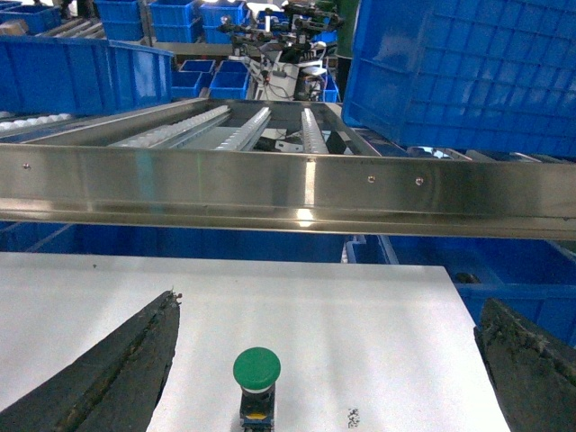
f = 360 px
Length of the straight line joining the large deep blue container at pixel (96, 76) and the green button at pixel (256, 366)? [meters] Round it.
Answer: 0.85 meters
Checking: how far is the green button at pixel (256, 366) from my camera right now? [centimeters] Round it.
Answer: 29 centimeters
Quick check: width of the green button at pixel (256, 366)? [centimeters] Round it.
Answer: 4 centimeters
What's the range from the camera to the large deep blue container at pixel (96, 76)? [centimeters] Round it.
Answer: 85 centimeters
